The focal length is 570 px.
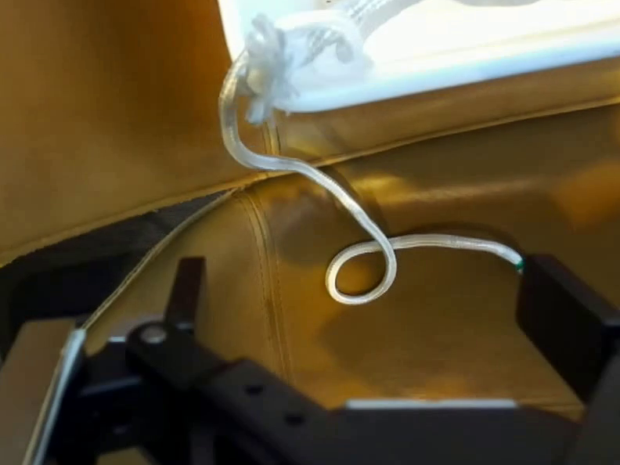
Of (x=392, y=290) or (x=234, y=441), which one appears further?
(x=392, y=290)

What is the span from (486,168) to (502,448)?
0.30m

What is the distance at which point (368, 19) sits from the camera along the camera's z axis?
340mm

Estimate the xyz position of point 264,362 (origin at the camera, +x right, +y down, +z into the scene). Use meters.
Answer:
(-0.032, 0.089, 0.395)

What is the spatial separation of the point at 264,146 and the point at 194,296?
213mm

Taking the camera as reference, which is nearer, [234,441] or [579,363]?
[234,441]

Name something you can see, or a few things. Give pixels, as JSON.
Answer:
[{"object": "white cord", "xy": [275, 163]}]

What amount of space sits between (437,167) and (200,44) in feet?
0.54

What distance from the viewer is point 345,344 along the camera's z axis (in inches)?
16.35

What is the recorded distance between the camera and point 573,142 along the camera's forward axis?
354mm

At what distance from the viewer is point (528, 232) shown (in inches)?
14.74

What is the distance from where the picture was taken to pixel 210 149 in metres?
0.30

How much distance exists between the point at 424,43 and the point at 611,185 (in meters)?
0.14

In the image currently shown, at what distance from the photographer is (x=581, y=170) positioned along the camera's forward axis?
0.36 metres

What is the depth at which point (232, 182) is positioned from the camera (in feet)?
1.07

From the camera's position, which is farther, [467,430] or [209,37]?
[209,37]

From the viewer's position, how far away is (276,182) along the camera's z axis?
1.202ft

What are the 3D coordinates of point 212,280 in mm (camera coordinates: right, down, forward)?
(-57, 28, 331)
